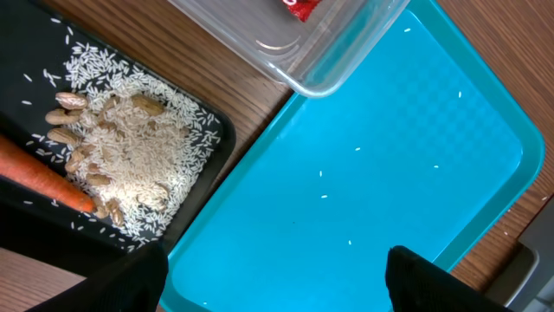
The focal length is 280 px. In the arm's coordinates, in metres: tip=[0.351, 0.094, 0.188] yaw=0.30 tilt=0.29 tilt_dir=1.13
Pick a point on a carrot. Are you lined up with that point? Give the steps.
Carrot: pixel (22, 168)
Spot straight below the gripper: (238, 144)
Error right in the image ≈ -0.177 m
Error up in the image ≈ -0.011 m
Image right, in the arm's axes = (cos(yaw), sin(yaw)) = (cos(0.30), sin(0.30)) = (0.955, 0.296)
Image up, in the arm's axes = (-sin(yaw), cos(yaw)) = (-0.296, 0.955)
Move = error right × image right + error up × image up = -0.177 × (0.955, 0.296) + (-0.011) × (-0.296, 0.955) = (-0.166, -0.063) m
Target = tip + move = (0.351, 0.094) + (-0.166, -0.063) = (0.185, 0.031) m
Length of the move = √((-0.166)² + (-0.063)²) = 0.178 m
Lined up (within 0.02 m)? 0.178 ≥ 0.02, so no
